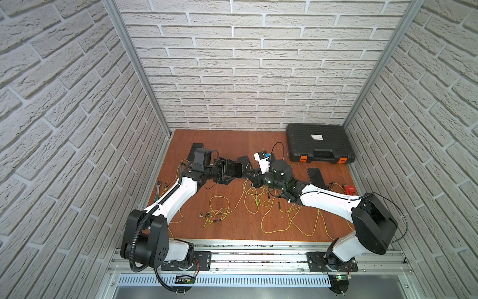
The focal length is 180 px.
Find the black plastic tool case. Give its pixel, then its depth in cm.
(307, 143), 110.1 cm
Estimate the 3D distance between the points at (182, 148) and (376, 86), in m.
1.15
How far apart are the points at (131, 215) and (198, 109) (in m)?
0.81
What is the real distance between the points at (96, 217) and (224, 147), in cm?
70.0
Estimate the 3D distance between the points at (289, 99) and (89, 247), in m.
1.13
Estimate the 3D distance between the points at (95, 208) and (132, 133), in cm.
36.2
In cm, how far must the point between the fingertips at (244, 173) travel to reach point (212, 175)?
15.1
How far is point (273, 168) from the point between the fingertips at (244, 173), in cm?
19.4
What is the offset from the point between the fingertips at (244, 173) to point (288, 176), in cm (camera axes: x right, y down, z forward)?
16.0, -0.7, -16.5
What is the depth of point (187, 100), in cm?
107.7
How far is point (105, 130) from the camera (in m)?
0.70
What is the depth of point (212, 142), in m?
1.18
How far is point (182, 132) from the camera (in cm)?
124.3
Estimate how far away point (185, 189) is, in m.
0.55
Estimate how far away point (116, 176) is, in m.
0.77
